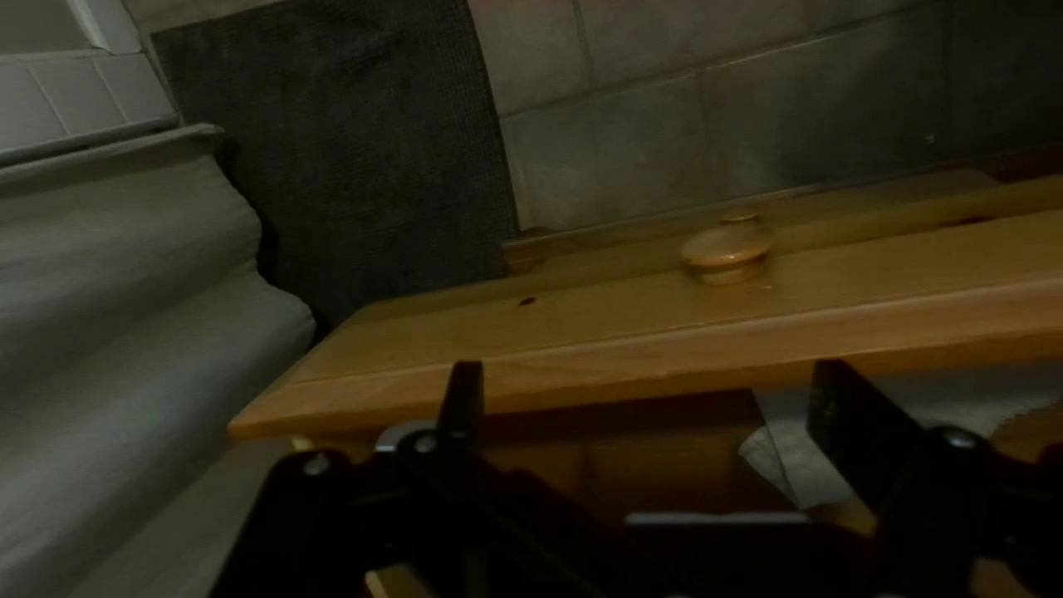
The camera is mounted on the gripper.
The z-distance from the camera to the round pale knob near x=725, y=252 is 28.2 centimetres.
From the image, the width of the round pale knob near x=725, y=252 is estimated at 4.2 centimetres.
